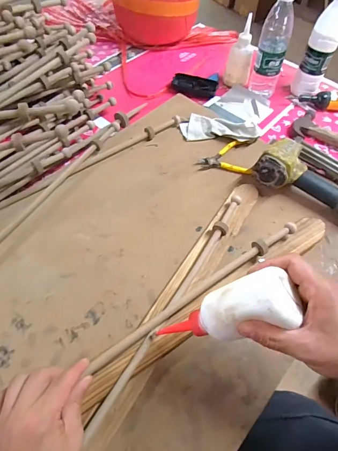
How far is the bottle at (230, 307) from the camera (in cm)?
35.3
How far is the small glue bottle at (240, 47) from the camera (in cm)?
77.4
